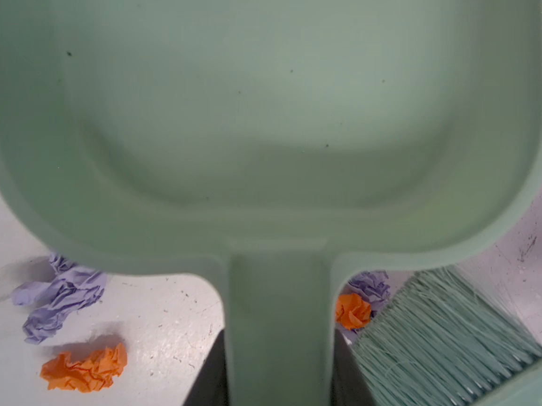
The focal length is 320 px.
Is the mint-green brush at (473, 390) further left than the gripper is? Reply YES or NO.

NO.

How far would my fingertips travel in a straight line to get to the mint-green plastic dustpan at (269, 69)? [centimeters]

About 8 cm.

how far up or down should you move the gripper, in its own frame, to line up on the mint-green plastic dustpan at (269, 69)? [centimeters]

Up 7 cm.

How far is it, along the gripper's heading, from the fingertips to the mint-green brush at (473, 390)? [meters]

About 0.03 m.

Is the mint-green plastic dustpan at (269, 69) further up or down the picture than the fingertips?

Up.

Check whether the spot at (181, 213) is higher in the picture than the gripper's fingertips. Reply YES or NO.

YES.

